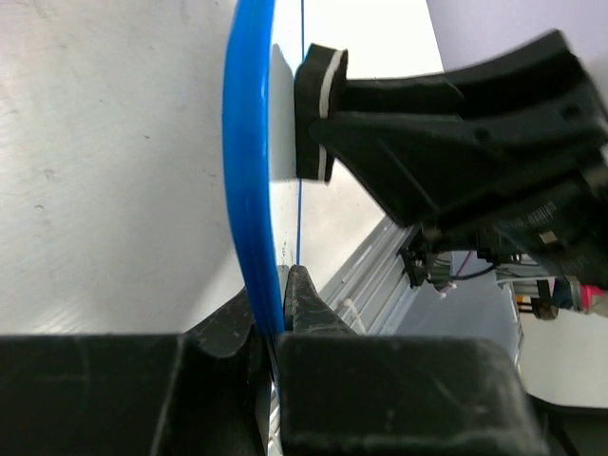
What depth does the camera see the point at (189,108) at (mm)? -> Roughly 280 mm.
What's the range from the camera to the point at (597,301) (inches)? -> Roughly 55.3 in.
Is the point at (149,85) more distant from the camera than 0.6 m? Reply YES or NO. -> NO.
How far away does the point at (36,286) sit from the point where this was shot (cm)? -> Roughly 20.4 cm.
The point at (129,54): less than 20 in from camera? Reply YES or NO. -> YES.
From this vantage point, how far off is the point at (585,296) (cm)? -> Roughly 139.1 cm.
